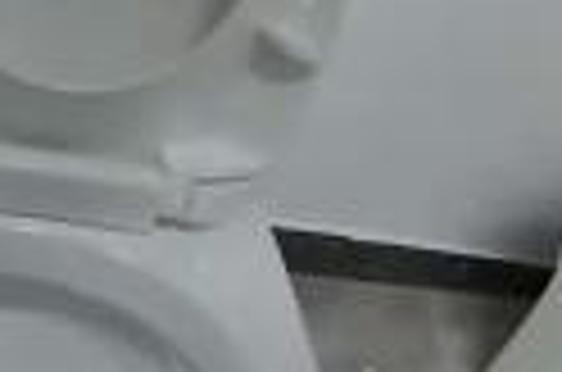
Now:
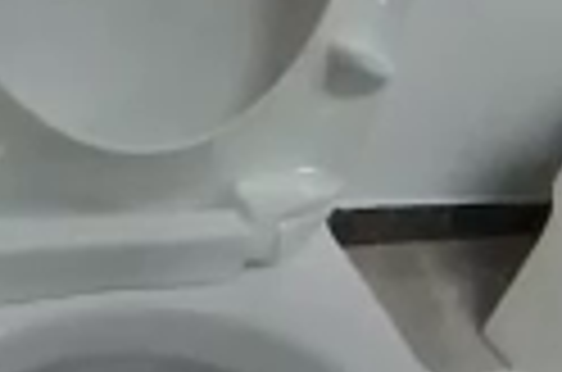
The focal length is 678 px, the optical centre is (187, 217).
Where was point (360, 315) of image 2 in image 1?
[267, 295]
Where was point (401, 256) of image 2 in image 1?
[410, 299]
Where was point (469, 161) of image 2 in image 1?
[485, 212]
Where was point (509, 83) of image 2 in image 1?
[535, 137]
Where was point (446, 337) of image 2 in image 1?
out of view
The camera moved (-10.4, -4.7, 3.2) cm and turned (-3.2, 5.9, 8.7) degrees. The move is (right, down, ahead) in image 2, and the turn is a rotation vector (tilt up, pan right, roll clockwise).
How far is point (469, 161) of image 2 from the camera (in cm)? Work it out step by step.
Same point in image 1: (485, 212)
Lens distortion: too large to triangulate
Depth ≈ 116.9 cm
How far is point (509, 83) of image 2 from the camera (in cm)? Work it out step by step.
Same point in image 1: (535, 137)
Lens distortion: too large to triangulate
Depth ≈ 107.2 cm
